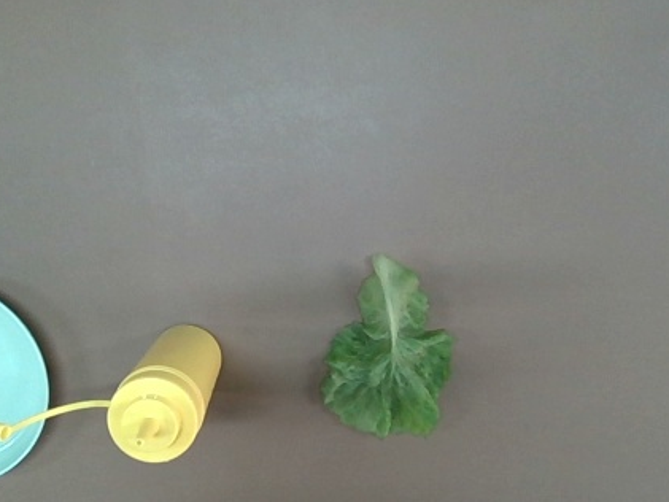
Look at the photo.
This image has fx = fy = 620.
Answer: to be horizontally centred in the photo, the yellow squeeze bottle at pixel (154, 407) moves right.
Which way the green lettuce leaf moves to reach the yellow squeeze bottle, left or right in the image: left.
